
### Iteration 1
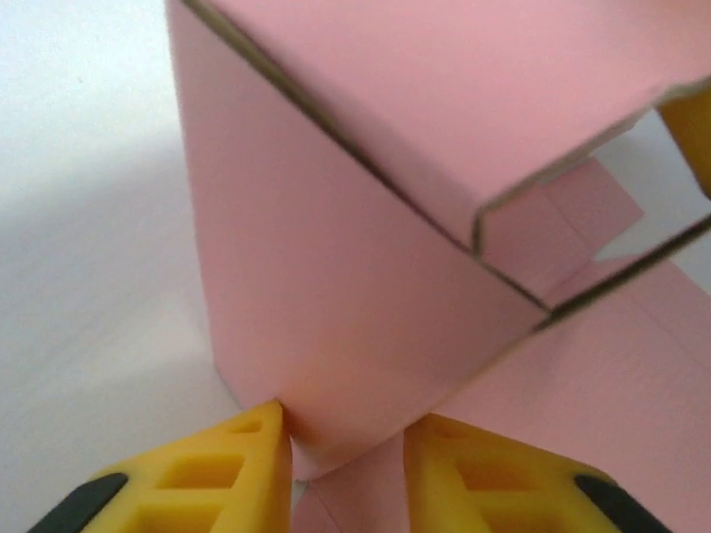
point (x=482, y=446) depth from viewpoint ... 7 centimetres
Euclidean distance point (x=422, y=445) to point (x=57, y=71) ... 17 centimetres
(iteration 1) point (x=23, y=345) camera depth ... 11 centimetres

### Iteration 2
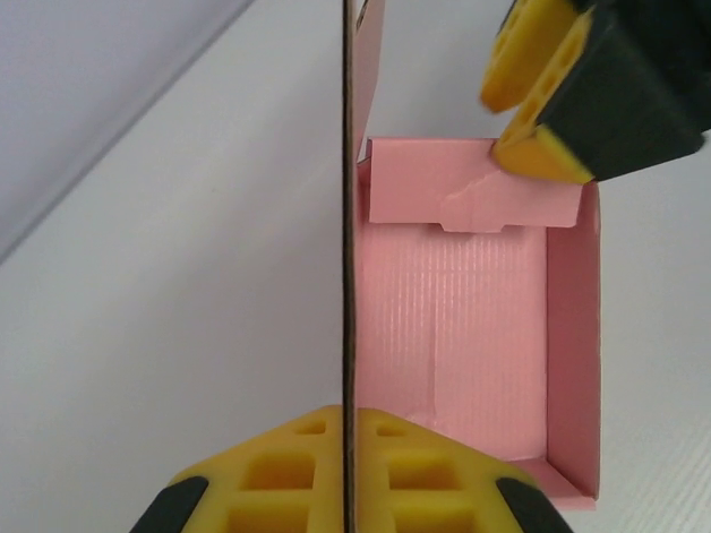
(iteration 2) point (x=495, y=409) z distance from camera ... 22 centimetres

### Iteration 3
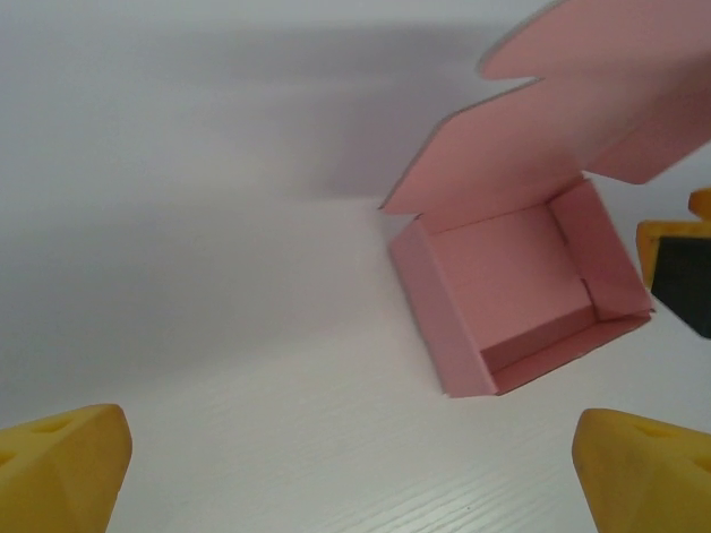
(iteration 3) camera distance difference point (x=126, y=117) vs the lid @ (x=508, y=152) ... 4 centimetres
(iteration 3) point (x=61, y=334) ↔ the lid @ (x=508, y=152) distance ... 23 centimetres
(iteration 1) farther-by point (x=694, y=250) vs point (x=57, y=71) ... 5 centimetres
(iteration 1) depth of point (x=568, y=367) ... 15 centimetres
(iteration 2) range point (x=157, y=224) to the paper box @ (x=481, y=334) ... 36 centimetres
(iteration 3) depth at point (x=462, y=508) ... 24 centimetres
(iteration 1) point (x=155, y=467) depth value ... 7 centimetres
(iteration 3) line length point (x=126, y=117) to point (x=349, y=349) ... 18 centimetres
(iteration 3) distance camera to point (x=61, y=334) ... 20 centimetres
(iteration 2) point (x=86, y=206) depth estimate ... 49 centimetres
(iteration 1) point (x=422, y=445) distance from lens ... 7 centimetres
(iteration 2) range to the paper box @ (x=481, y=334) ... 23 centimetres
